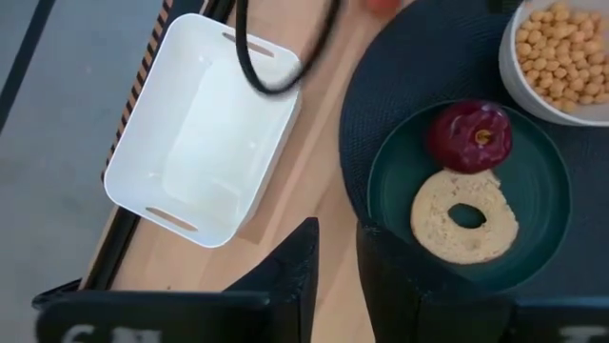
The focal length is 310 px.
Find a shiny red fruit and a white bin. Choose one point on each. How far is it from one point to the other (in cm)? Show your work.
Shiny red fruit: at (470, 131), depth ≈ 26.2 cm
White bin: at (193, 162), depth ≈ 36.1 cm
Difference across the image ≈ 27.4 cm
Depth difference = 36.1 - 26.2 = 9.9 cm
Total distance = √(difference across the image² + depth difference²) = √(27.4² + 9.9²) = 29.1 cm
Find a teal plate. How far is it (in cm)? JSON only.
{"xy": [531, 174], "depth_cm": 31.9}
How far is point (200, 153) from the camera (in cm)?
36.2
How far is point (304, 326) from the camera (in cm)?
6.5
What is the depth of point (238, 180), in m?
0.356
